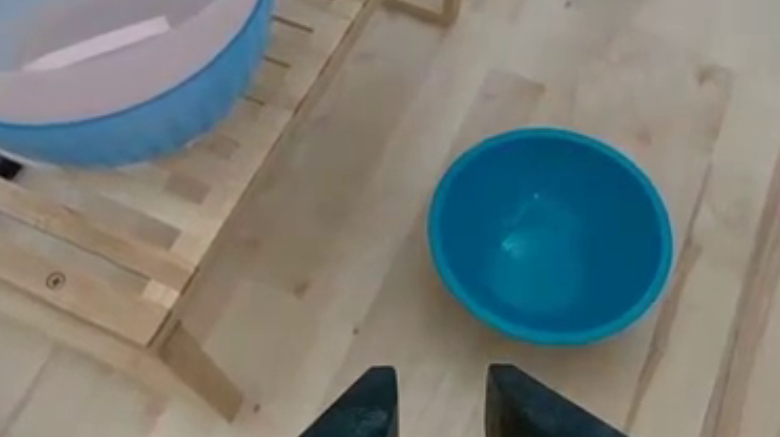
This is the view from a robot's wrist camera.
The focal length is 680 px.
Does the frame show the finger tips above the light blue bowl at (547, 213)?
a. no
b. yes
a.
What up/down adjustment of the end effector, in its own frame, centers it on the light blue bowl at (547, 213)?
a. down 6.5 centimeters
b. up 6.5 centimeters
a.
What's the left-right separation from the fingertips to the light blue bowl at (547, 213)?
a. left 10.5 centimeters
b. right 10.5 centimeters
b.
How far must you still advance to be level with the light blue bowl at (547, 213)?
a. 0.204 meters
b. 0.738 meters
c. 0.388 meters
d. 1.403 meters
c.
